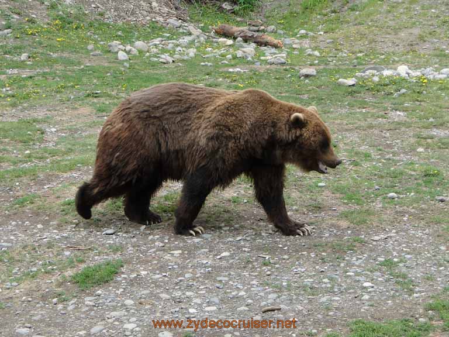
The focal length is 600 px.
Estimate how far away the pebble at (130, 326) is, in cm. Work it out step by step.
Opposite edges: (123, 327), (136, 325)
True size ≈ 11.8 cm
Apparent size = √((136 − 123)² + (327 − 325)²) = 13 px
Distance = focal length × true size / apparent size = 600 × 11.8 / 13 = 544.6 cm
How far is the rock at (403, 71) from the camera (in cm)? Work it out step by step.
Opposite edges: (396, 70), (410, 70)
True size ≈ 35.6 cm
Apparent size = 410 − 396 = 14 px
Distance = focal length × true size / apparent size = 600 × 35.6 / 14 = 1525.7 cm
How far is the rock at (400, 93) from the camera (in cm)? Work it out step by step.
Opposite edges: (393, 96), (406, 89)
True size ≈ 33.7 cm
Apparent size = √((406 − 393)² + (96 − 89)²) = 15 px
Distance = focal length × true size / apparent size = 600 × 33.7 / 15 = 1348.0 cm
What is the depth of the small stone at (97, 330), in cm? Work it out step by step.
Opposite edges: (89, 331), (104, 327)
True size ≈ 12.8 cm
Apparent size = √((104 − 89)² + (331 − 327)²) = 16 px
Distance = focal length × true size / apparent size = 600 × 12.8 / 16 = 480.0 cm
